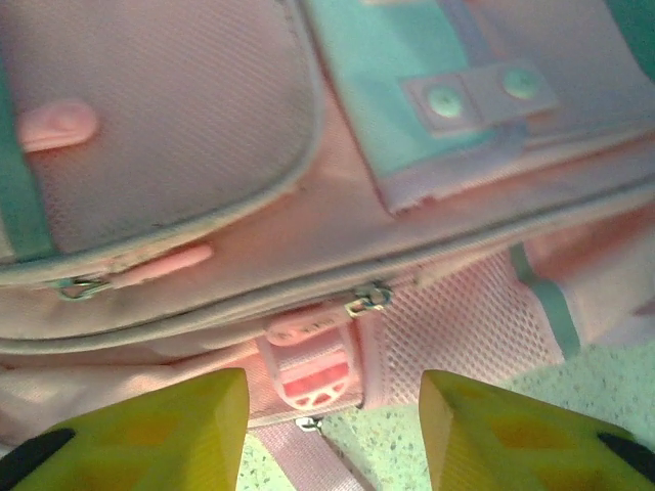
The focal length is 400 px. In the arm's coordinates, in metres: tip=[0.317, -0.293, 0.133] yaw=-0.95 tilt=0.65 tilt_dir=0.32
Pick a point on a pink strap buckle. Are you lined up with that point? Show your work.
Pink strap buckle: pixel (312, 367)
Where the gripper would land if lowered straight down: (304, 361)
Gap right in the picture ~ 0.003 m
Gap up in the picture ~ -0.002 m
Picture right, in the arm's axes = (cos(yaw), sin(yaw)) = (cos(-0.95), sin(-0.95)) = (0.582, -0.813)
Picture up, in the arm's axes = (-sin(yaw), cos(yaw)) = (0.813, 0.582)
Move = gap right * picture right + gap up * picture up = 0.003 * (0.582, -0.813) + (-0.002) * (0.813, 0.582) = (0.000, -0.004) m
Target = tip + move = (0.317, -0.293) + (0.000, -0.004) = (0.317, -0.297) m
Distance to move = sqrt(0.000**2 + (-0.004)**2) = 0.004 m
Lined up (within 0.02 m)? 0.004 < 0.02, so yes
